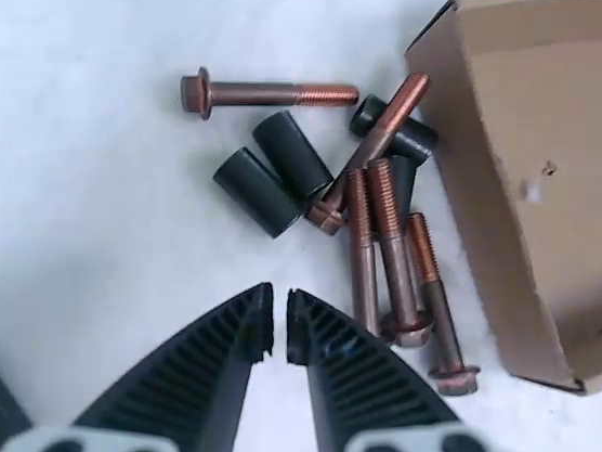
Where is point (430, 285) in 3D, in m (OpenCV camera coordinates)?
(0.054, 0.025, 0.202)

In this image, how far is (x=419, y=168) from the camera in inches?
8.80

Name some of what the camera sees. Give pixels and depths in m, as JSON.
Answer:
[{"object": "cardboard box", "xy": [562, 155], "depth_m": 0.240}]

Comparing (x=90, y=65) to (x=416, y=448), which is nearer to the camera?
(x=416, y=448)

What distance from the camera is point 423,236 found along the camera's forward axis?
205 mm

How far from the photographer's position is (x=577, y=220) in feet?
0.77

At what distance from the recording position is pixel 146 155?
19.8cm

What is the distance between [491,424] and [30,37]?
24.5 cm

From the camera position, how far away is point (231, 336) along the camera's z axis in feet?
0.35

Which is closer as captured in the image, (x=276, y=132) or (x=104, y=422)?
(x=104, y=422)

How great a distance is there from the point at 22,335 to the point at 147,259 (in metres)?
0.05

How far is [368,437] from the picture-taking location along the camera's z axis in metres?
0.08

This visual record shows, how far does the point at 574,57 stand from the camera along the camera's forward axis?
0.25 meters

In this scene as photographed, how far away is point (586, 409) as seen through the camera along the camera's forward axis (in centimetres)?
22.1

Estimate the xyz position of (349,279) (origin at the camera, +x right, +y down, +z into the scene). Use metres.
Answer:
(0.021, 0.023, 0.208)

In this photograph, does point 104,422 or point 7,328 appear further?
point 7,328

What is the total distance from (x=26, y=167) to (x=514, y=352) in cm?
20.6

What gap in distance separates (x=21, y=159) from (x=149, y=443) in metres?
0.15
